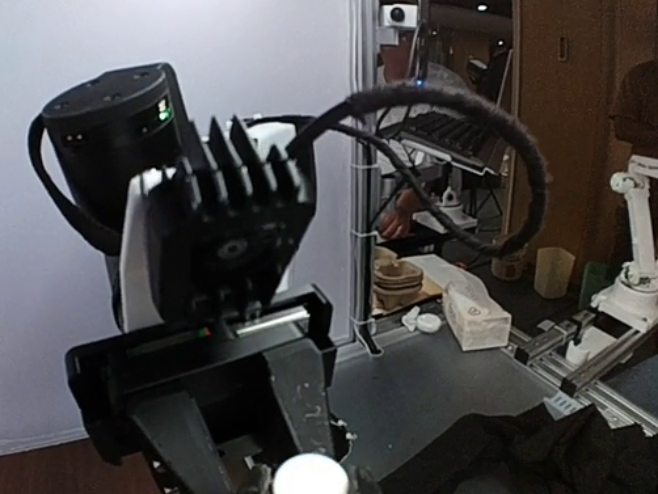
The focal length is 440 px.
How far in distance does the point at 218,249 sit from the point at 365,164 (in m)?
0.620

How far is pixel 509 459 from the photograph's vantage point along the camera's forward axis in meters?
0.483

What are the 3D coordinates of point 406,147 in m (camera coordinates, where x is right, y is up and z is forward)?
(0.119, 0.152, 0.656)

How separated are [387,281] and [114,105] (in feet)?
2.535

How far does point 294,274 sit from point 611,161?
232.0 centimetres

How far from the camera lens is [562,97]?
7.711 ft

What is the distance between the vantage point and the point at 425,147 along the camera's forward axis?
0.637m

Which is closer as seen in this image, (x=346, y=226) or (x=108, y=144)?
(x=108, y=144)

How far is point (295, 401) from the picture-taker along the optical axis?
0.426 feet

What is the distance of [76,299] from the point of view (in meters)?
0.558

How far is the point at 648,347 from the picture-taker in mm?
764

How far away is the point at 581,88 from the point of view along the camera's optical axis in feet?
7.353

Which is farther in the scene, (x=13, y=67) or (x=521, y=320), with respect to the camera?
(x=521, y=320)

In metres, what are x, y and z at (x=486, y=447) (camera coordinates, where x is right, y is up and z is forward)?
(0.200, -0.247, 0.489)

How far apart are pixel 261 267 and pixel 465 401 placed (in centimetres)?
63.9

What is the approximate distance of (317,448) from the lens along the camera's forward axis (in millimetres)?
123

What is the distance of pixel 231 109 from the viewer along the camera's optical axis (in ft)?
1.930

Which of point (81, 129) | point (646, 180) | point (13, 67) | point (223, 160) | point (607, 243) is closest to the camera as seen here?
point (223, 160)

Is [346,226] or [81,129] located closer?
[81,129]

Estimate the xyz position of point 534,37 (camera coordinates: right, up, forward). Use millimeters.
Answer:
(1308, 1323, 2386)

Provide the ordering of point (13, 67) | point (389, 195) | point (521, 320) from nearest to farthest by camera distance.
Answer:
point (13, 67) < point (389, 195) < point (521, 320)

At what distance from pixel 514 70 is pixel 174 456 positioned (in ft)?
9.950

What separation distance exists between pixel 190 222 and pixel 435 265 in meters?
1.074
